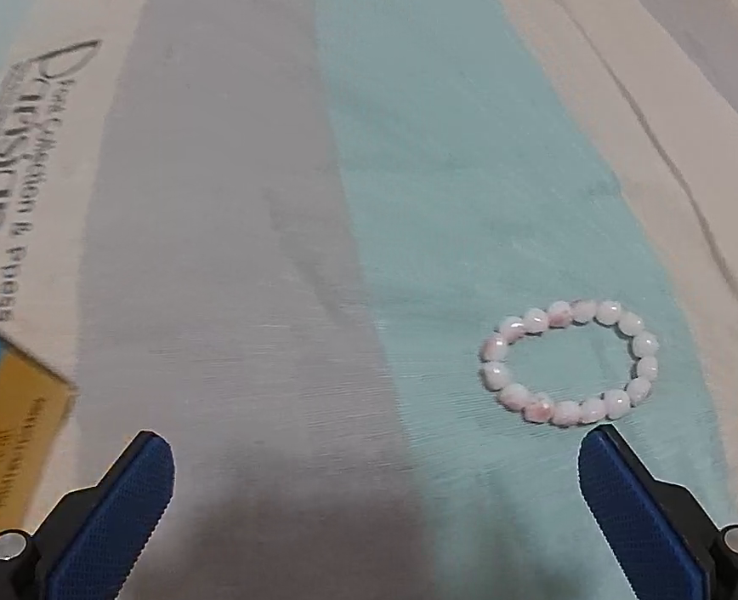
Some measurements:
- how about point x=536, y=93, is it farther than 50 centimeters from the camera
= No
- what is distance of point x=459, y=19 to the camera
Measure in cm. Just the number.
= 34.0
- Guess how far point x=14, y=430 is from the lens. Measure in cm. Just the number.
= 17.3
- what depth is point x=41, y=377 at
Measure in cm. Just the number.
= 18.7
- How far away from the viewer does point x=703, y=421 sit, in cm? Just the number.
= 20.2
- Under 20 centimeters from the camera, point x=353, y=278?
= No
